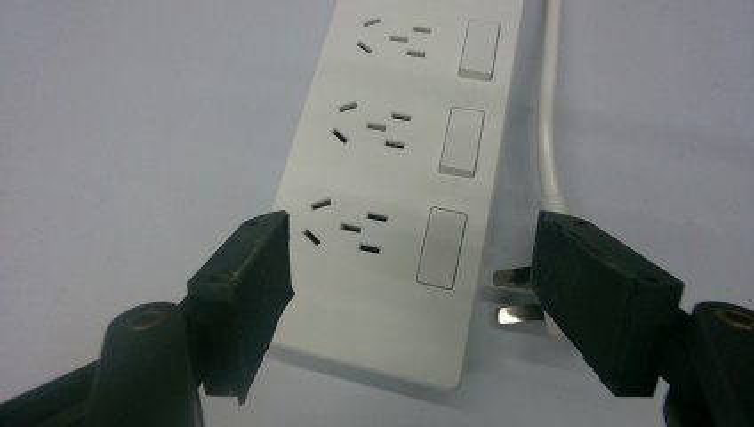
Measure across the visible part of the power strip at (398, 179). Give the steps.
Physical span ≈ 8.3 cm
Opposite edges: (289, 160), (492, 196)
Span in pixels = √((492 - 289)² + (196 - 160)²) = 206 px
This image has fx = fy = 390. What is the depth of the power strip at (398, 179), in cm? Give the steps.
Depth = focal length × physical span / span in pixels = 390 × 8.3 / 206 = 15.7 cm
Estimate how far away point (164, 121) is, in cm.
20.1
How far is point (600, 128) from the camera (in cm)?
17.7
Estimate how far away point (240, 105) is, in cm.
19.9
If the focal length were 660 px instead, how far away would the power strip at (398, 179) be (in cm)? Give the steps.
Depth = focal length × physical span / span in pixels = 660 × 8.3 / 206 = 26.6 cm
